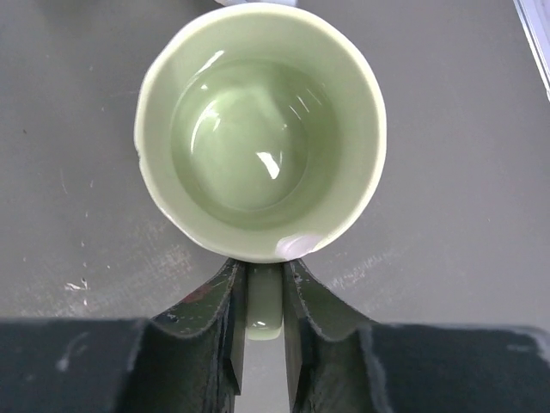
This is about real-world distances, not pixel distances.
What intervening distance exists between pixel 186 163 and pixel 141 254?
0.251 ft

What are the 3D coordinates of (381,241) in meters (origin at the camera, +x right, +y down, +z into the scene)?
(0.070, 0.021, 0.221)

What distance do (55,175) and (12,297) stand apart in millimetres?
75

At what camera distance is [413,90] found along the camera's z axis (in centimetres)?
21.5

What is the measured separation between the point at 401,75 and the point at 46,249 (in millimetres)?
239

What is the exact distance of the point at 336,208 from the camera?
0.429 feet

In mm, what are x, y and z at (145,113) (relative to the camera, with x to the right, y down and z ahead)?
(-44, -33, 114)

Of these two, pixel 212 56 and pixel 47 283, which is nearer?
pixel 212 56

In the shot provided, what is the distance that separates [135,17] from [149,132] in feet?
0.372

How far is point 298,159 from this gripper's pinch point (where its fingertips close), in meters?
0.052

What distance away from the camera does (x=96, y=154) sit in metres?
0.191

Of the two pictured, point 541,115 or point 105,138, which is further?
point 541,115

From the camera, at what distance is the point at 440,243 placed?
0.227m

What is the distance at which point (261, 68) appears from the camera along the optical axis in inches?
5.60

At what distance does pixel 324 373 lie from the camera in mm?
52

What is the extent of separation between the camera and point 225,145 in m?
0.166

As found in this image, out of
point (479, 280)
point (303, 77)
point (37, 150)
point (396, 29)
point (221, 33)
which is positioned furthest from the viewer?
point (479, 280)

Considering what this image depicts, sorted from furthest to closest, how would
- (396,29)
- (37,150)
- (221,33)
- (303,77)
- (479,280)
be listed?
(479,280), (396,29), (37,150), (303,77), (221,33)

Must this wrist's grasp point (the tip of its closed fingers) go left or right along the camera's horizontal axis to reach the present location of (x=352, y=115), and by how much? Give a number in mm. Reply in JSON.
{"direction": "right", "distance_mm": 34}

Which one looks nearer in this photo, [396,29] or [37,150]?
[37,150]

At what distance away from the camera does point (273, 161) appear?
17.0 centimetres

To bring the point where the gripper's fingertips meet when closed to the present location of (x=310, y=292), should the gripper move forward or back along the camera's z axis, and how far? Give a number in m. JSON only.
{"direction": "back", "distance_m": 0.055}

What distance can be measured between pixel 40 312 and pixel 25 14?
16.6 centimetres

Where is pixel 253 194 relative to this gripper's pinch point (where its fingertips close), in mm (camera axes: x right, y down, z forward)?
(-7, -27, 21)

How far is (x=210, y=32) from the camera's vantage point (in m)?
0.117

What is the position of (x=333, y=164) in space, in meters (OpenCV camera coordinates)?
(0.025, -0.019, 0.144)

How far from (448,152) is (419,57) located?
64mm
